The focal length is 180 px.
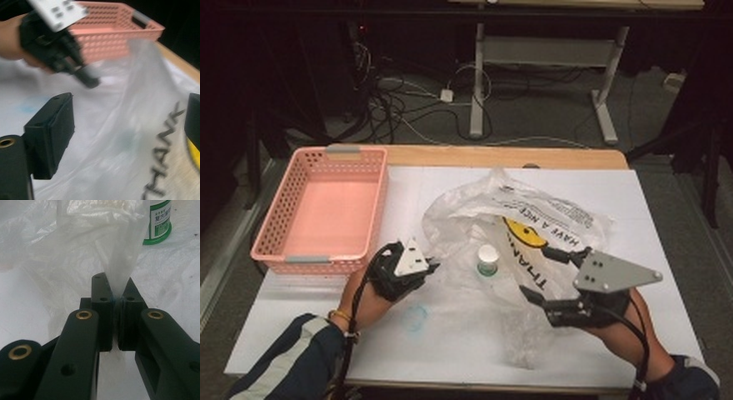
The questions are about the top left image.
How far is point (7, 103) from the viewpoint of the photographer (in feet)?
1.028

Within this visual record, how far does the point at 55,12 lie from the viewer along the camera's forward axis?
21.5 centimetres

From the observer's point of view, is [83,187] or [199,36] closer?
[83,187]

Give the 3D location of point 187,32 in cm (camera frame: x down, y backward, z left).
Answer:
(-52.6, -134.0, -68.0)

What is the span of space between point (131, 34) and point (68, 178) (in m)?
0.346

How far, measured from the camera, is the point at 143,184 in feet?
0.782

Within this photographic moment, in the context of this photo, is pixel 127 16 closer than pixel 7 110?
No

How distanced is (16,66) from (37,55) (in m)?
0.154

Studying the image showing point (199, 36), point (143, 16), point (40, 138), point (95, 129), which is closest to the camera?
point (40, 138)

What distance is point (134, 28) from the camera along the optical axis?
57.2 cm

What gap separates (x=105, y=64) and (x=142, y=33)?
12.2 centimetres

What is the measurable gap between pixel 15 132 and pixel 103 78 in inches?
8.37

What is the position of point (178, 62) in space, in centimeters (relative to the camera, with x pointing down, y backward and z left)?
(-12.4, -56.9, -25.4)

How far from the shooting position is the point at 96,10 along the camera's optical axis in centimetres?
57.2

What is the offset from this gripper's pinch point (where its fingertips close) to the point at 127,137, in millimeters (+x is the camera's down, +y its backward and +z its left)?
(54, -183, -28)

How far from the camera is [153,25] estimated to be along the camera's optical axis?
1.660 ft

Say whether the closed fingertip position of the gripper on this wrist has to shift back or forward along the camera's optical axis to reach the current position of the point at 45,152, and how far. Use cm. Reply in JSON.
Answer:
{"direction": "back", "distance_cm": 4.0}

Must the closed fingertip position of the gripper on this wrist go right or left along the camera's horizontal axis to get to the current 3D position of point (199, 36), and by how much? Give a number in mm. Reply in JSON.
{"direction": "right", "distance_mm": 806}

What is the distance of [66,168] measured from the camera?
0.244 m

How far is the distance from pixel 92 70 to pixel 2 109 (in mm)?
156

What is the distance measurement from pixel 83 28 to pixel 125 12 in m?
0.154

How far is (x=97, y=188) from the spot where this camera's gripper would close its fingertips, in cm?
16.0

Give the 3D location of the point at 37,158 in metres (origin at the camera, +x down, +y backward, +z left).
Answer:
(0.023, -0.073, 0.024)

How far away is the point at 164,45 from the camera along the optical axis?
1454mm

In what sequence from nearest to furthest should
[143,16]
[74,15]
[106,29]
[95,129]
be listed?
[74,15], [95,129], [143,16], [106,29]

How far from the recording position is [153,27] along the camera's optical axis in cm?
51.0

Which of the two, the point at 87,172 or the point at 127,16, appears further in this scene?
the point at 127,16
